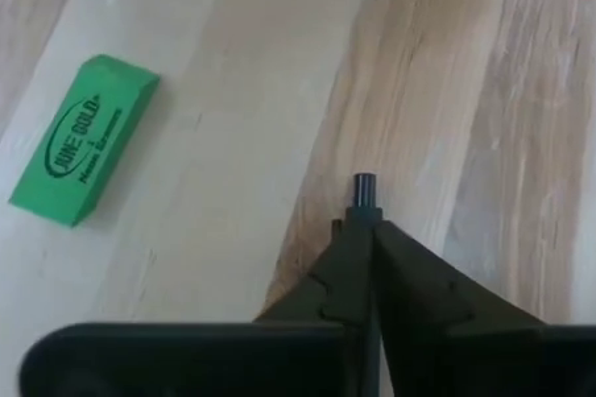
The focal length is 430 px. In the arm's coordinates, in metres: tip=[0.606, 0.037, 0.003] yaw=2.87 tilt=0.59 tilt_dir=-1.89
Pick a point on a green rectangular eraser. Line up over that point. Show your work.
Green rectangular eraser: at (85, 136)
Where the gripper would land: (366, 238)
Offset right in the picture: about -0.078 m
Offset up in the picture: about 0.026 m
Picture right, in the arm's axes = (cos(yaw), sin(yaw)) = (cos(2.87), sin(2.87)) = (-0.963, 0.268)
Picture up, in the arm's axes = (-sin(yaw), cos(yaw)) = (-0.268, -0.963)
Move = offset right * picture right + offset up * picture up = -0.078 * (-0.963, 0.268) + 0.026 * (-0.268, -0.963) = (0.068, -0.046) m
Goal = tip + move = (0.606, 0.037) + (0.068, -0.046) = (0.674, -0.009) m
Length of the move = sqrt(0.068^2 + (-0.046)^2) = 0.082 m
Already lined up (within 0.02 m)? 0.082 >= 0.02, so no
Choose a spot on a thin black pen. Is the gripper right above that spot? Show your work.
Thin black pen: at (364, 190)
Where the gripper would land: (366, 238)
Offset right in the picture: about 0.000 m
Offset up in the picture: about 0.012 m
Picture right, in the arm's axes = (cos(yaw), sin(yaw)) = (cos(2.87), sin(2.87)) = (-0.963, 0.268)
Picture up, in the arm's axes = (-sin(yaw), cos(yaw)) = (-0.268, -0.963)
Move = offset right * picture right + offset up * picture up = 0.000 * (-0.963, 0.268) + 0.012 * (-0.268, -0.963) = (-0.003, -0.012) m
Goal = tip + move = (0.606, 0.037) + (-0.003, -0.012) = (0.603, 0.025) m
Length of the move = sqrt((-0.003)^2 + (-0.012)^2) = 0.012 m
Lined up (within 0.02 m)? 0.012 < 0.02, so yes
